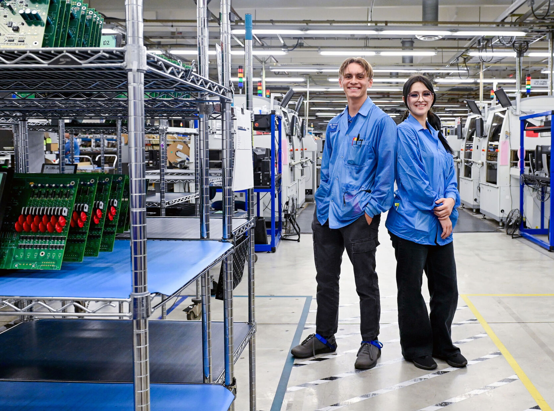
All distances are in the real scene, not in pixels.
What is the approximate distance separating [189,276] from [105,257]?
47 centimetres

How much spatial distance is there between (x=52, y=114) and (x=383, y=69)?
10573mm

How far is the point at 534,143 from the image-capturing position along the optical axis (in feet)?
25.8

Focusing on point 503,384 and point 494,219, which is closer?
point 503,384

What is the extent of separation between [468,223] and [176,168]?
18.0 feet

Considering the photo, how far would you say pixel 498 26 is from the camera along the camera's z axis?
9609 mm

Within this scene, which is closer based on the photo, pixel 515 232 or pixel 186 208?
pixel 186 208

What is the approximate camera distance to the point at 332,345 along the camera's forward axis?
329cm

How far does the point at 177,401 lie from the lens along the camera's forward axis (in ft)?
5.32

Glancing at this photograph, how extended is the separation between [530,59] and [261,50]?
972 centimetres

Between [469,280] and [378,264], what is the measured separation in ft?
3.70

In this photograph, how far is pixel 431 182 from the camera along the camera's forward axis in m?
2.86

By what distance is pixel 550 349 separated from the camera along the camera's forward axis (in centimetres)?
332

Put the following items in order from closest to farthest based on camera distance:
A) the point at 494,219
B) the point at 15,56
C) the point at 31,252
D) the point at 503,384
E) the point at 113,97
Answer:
the point at 15,56 < the point at 31,252 < the point at 113,97 < the point at 503,384 < the point at 494,219

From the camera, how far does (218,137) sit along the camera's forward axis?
7.12m

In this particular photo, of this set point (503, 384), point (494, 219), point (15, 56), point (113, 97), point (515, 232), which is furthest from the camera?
point (494, 219)

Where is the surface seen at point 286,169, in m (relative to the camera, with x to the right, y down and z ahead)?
(0.16, -0.61, 8.20)

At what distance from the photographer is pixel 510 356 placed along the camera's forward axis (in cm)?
322

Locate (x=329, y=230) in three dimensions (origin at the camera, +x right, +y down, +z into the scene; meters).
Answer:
(0.33, 0.16, 3.03)

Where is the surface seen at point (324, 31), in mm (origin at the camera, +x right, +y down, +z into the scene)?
(825, -3007, 8422)

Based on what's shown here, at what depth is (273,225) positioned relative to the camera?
6.65 metres

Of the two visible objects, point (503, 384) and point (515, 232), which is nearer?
point (503, 384)

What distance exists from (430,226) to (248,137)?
1.24 meters
